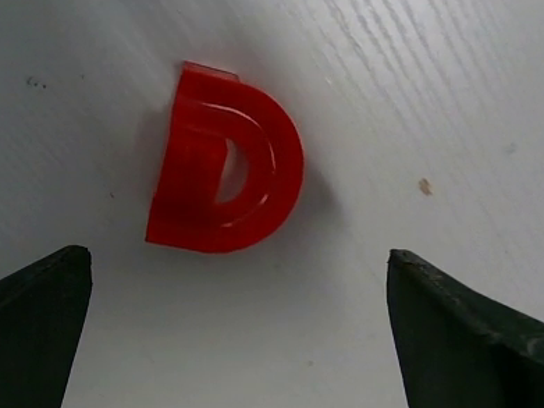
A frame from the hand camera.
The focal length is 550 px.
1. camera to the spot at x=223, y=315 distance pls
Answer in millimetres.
190 mm
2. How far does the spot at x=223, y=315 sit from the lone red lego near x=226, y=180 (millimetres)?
56 mm
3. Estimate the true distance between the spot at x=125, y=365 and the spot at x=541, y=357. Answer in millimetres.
153 mm
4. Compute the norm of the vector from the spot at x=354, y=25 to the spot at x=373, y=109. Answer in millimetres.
25 mm
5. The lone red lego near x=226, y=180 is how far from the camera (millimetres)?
157 mm
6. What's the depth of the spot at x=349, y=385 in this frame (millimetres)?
215 mm
